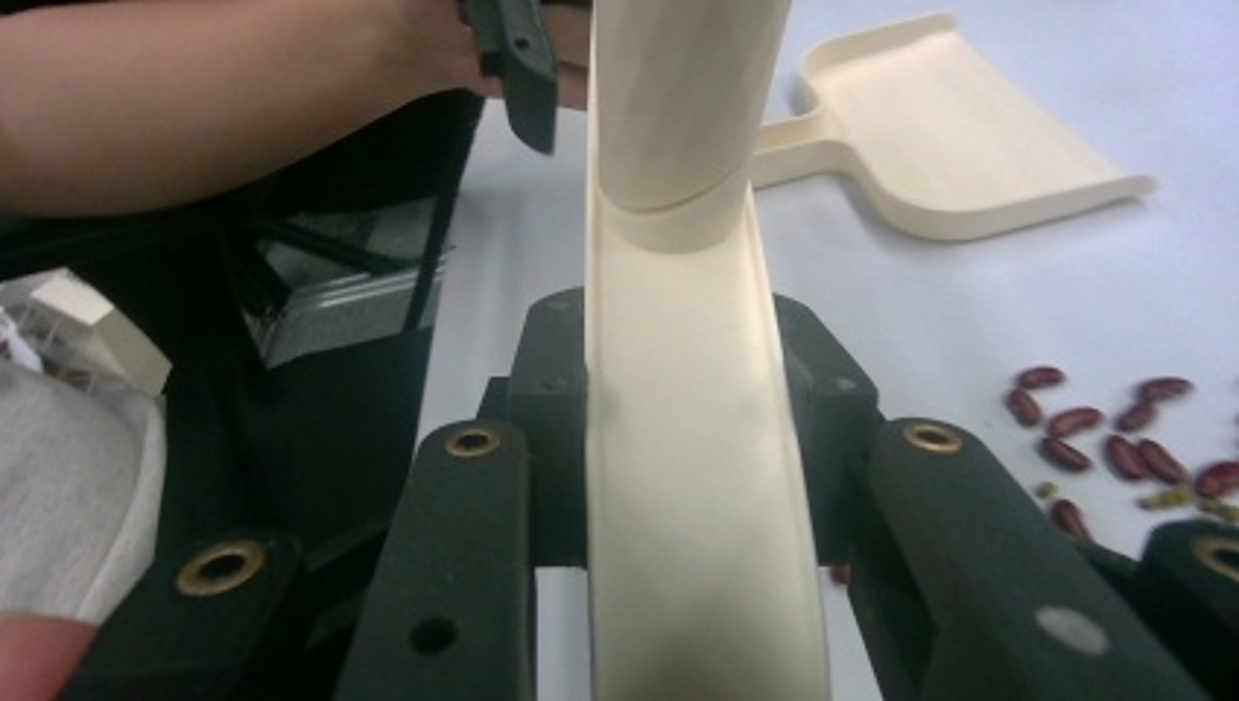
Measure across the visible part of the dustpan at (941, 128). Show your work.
True span ≈ 15.9 cm
Edges: (808, 87), (1149, 192)
Span in the image = √((1149 − 808)² + (192 − 87)²) = 357 px
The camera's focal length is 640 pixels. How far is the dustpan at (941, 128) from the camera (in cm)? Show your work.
Depth = focal length × true span / span in the image = 640 × 15.9 / 357 = 28.5 cm
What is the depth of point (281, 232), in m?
1.372
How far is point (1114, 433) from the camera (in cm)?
20.2
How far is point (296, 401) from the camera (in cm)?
34.9
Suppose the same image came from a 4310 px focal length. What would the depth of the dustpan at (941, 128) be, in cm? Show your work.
Depth = focal length × true span / span in the image = 4310 × 15.9 / 357 = 192.0 cm
